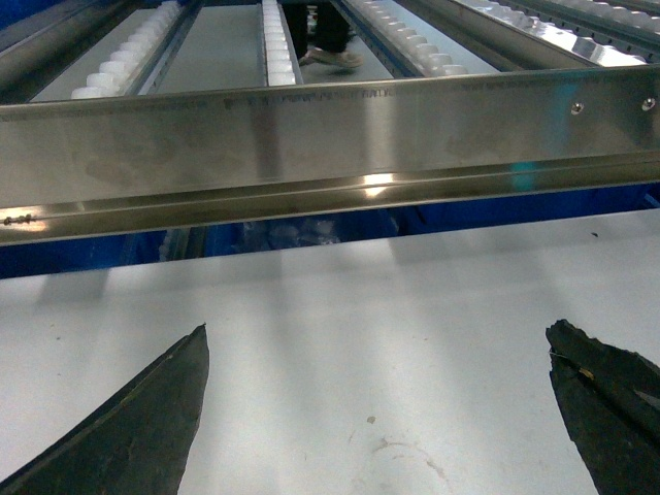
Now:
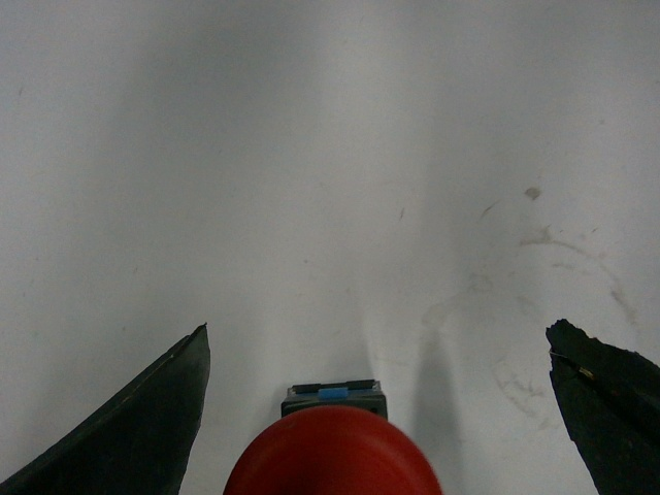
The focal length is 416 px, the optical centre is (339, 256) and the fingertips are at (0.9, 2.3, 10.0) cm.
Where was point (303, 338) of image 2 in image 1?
out of view
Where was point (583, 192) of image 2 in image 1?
[396, 410]
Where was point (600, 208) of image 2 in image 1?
[407, 416]
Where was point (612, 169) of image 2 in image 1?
[406, 392]
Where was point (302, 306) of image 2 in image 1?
out of view
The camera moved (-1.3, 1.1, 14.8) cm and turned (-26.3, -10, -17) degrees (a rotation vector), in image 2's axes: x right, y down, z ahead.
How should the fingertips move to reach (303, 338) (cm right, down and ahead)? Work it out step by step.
Same point in image 1: out of view, so can't triangulate
Depth by eye ≈ 14.3 cm
Right of the camera = (x − centre x) × depth ÷ focal length = (303 − 339) × 14.3 ÷ 416 = -1.2 cm
Down from the camera = (y − centre y) × depth ÷ focal length = (338 − 256) × 14.3 ÷ 416 = 2.8 cm
From the fingertips = (right, down, depth) − fingertips = (-1.2, 2.8, 14.3) − (0.9, 2.3, 10.0) = (-2.1, 0.5, 4.3) cm
Would the fingertips close on that exact spot? no
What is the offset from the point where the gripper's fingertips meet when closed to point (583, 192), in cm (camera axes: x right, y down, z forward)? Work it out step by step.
Same point in image 1: (396, 410)
Lens distortion: small
With the camera's turn undone = (396, 410) rotated by (26.3, 10, 17) degrees = (447, 236)
Parallax in x = 447 − 583 = -136 px
Pixels from centre = 447 − 339 = 108 px
Depth = (focal length × move right − pixels from centre × move ahead) ÷ parallax = (416 × (-1.3) − 108 × 14.8) ÷ (-136) = (-540.8 − 1598.4) ÷ (-136) = -2139.2 ÷ (-136) = 15.7 cm
Right of the camera = (x − centre x) × depth ÷ focal length = (583 − 339) × 15.7 ÷ 416 = 9.2 cm
Down from the camera = (y − centre y) × depth ÷ focal length = (192 − 256) × 15.7 ÷ 416 = -2.4 cm
From the fingertips = (right, down, depth) − fingertips = (9.2, -2.4, 15.7) − (0.9, 2.3, 10.0) = (8.3, -4.7, 5.7) cm
Would the fingertips close on that exact spot? no
